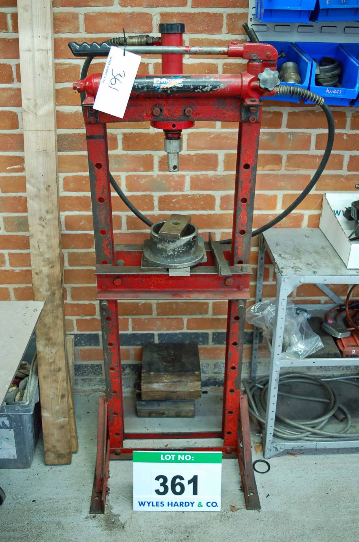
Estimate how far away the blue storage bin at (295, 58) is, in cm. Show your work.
Opposite edges: (288, 41), (288, 102)
Actual size ≈ 21.1 cm
Size in pixels = 102 − 41 = 61 px
Focal length ≈ 520 px
Distance from the camera = focal length × actual size / size in pixels = 520 × 21.1 / 61 = 179.9 cm
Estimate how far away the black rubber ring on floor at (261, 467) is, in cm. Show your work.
Opposite edges: (252, 466), (270, 466)
Actual size ≈ 7.0 cm
Size in pixels = 270 − 252 = 18 px
Distance from the camera = focal length × actual size / size in pixels = 520 × 7.0 / 18 = 202.2 cm
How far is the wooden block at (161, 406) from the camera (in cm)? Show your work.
Opposite edges: (135, 404), (195, 407)
Actual size ≈ 25.3 cm
Size in pixels = √((195 − 135)² + (407 − 404)²) = 60 px
Distance from the camera = focal length × actual size / size in pixels = 520 × 25.3 / 60 = 219.3 cm
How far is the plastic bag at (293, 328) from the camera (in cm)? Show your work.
Opposite edges: (260, 301), (314, 353)
Actual size ≈ 30.7 cm
Size in pixels = √((314 − 260)² + (353 − 301)²) = 75 px
Distance from the camera = focal length × actual size / size in pixels = 520 × 30.7 / 75 = 212.9 cm
